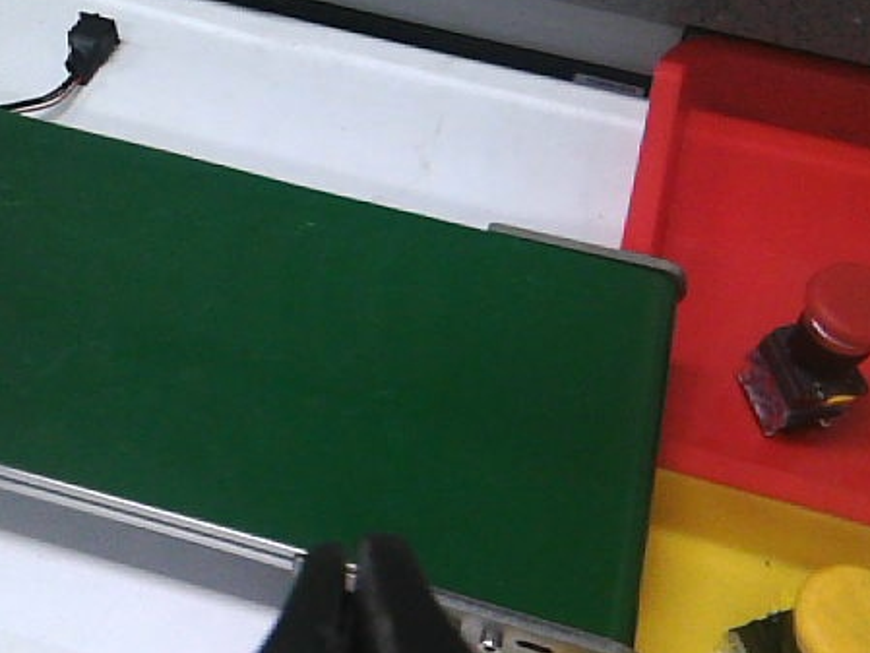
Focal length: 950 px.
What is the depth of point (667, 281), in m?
0.366
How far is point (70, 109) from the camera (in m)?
0.502
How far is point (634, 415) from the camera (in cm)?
33.6
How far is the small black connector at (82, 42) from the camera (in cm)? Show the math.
Real size ~ 2.5 cm
Opposite edges: (67, 32), (105, 59)
Size in the image = sqrt((105 - 67)**2 + (59 - 32)**2) = 47 px
Distance = focal length * real size / size in the image = 950 * 2.5 / 47 = 50.5 cm
